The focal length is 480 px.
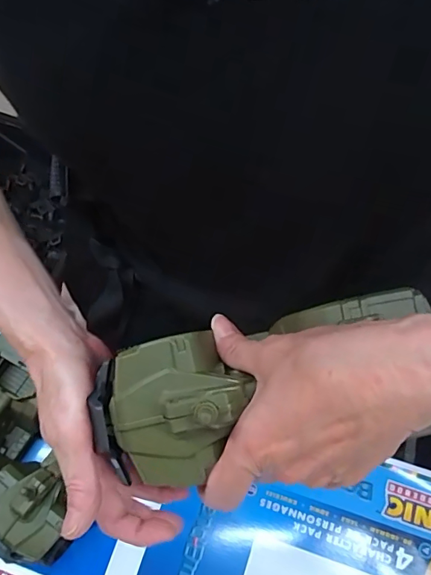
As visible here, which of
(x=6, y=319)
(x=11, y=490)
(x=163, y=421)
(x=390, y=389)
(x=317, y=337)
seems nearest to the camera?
(x=390, y=389)

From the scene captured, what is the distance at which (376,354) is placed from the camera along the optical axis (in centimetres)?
19.9

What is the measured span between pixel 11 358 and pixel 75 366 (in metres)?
0.218

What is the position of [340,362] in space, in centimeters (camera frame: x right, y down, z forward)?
(5.3, 3.3, 20.4)

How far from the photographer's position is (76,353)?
27.2 centimetres

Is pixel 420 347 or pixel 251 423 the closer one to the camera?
pixel 420 347

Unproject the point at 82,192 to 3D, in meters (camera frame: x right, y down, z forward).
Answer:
(-0.074, -0.051, 0.272)

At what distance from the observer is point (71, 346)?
0.275m

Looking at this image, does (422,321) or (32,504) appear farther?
(32,504)

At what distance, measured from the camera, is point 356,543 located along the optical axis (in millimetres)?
433

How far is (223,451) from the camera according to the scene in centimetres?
23.7

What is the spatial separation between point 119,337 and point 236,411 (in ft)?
0.466

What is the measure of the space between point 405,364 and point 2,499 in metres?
0.355

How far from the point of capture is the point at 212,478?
9.28 inches

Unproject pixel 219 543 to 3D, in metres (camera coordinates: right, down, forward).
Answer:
(0.005, 0.246, 0.428)

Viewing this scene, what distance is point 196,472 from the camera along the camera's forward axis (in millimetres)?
239

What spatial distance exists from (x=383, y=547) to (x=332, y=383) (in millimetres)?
330

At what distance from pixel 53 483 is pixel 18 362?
0.399 feet

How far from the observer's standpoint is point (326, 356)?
0.209 meters

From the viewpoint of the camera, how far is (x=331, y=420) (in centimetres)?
20.5

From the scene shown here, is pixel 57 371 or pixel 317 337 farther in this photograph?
pixel 57 371

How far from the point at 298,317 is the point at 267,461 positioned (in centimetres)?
8.2

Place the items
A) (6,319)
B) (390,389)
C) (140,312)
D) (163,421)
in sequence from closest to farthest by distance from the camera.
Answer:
1. (390,389)
2. (163,421)
3. (6,319)
4. (140,312)
